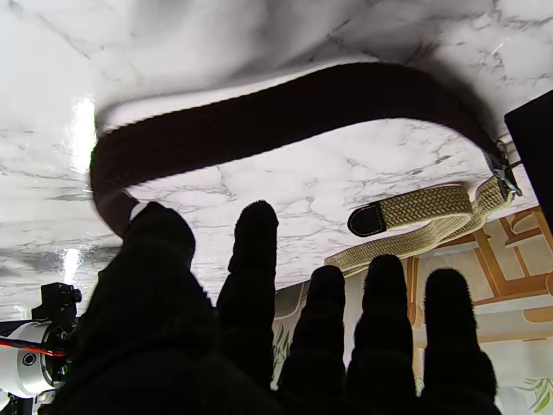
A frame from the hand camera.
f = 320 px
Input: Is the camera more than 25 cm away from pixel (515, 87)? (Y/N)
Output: N.
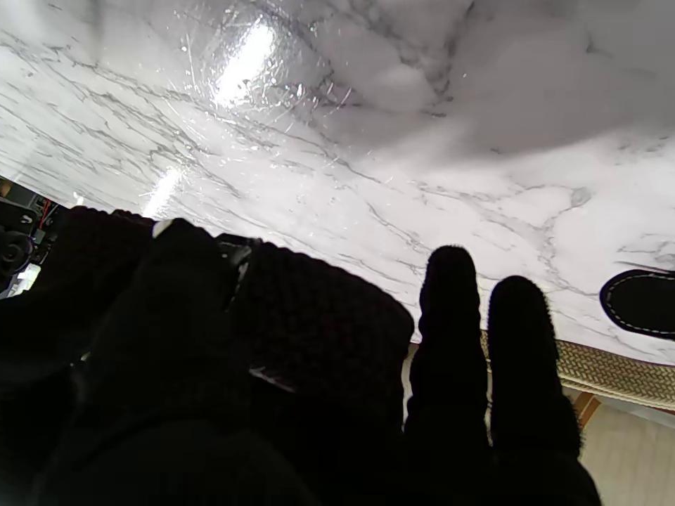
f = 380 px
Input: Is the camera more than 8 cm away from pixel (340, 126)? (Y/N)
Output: Y.
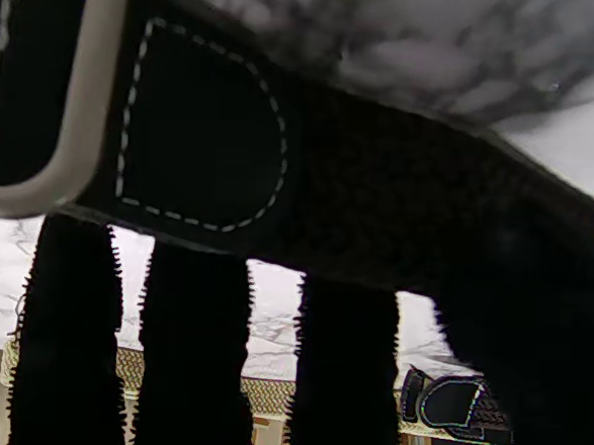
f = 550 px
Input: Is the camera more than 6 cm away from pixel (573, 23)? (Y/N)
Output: Y.
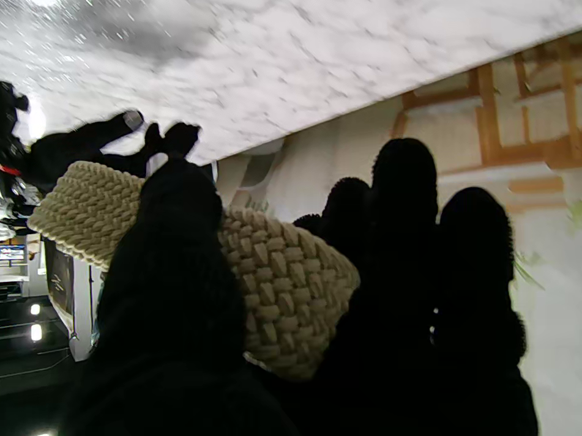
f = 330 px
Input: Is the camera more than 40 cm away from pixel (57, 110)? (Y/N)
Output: Y.
